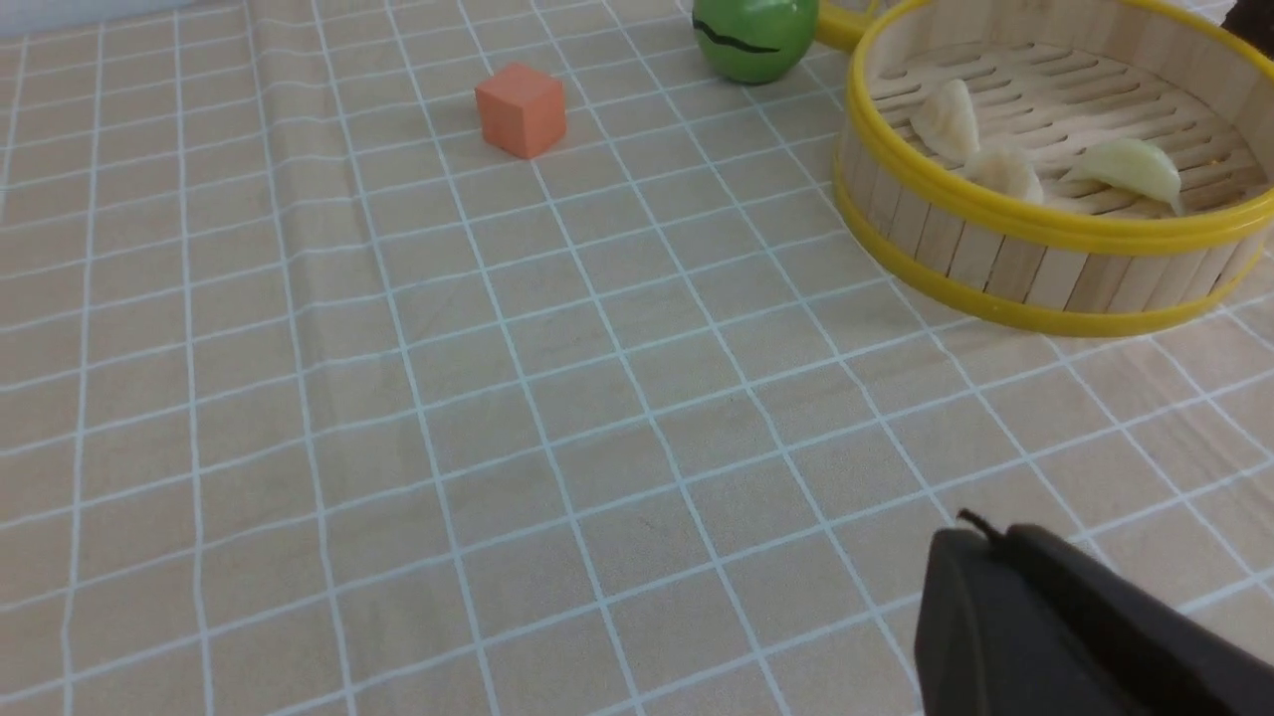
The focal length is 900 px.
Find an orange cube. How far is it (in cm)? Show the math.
Pixel: (520, 95)
Edge pixels: (515, 62), (529, 158)
Size in pixels = √((529 - 515)² + (158 - 62)²) = 97 px
True size ≈ 5.5 cm
Depth = focal length × true size / size in pixels = 900 × 5.5 / 97 = 51.0 cm
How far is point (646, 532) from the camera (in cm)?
35.8
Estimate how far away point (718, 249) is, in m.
0.469
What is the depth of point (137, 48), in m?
0.594
